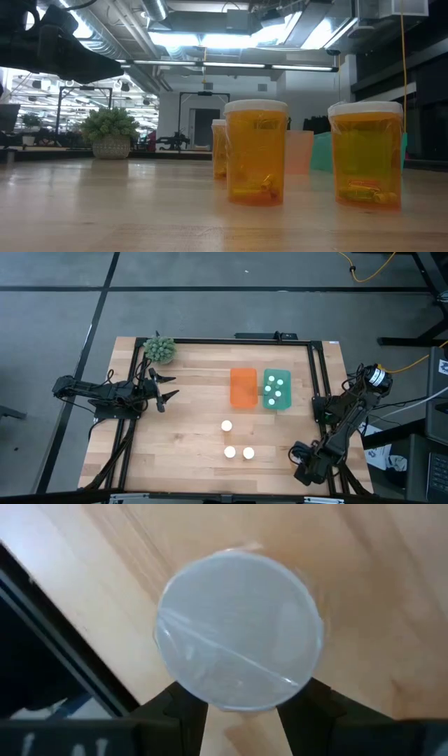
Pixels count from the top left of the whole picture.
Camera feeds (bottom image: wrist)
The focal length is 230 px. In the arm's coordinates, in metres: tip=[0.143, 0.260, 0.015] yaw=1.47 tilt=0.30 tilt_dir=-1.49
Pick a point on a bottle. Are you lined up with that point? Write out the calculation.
Bottle: at (238, 630)
Where the gripper would land: (249, 657)
Gap right in the image ≈ 0.005 m, after correcting for the viewing angle (in raw pixels, the point is left of the landing spot)
Gap up in the image ≈ 0.038 m
Image right, in the arm's axes = (cos(yaw), sin(yaw)) = (cos(1.47), sin(1.47)) = (0.101, 0.995)
Image up, in the arm's axes = (-sin(yaw), cos(yaw)) = (-0.995, 0.101)
Move = gap right × image right + gap up × image up = 0.005 × (0.101, 0.995) + 0.038 × (-0.995, 0.101) = (-0.037, 0.009) m
Goal = tip + move = (0.143, 0.260) + (-0.037, 0.009) = (0.106, 0.269) m
Distance to move = √((-0.037)² + 0.009²) = 0.038 m
Lined up (within 0.02 m)? 0.038 ≥ 0.02, so no
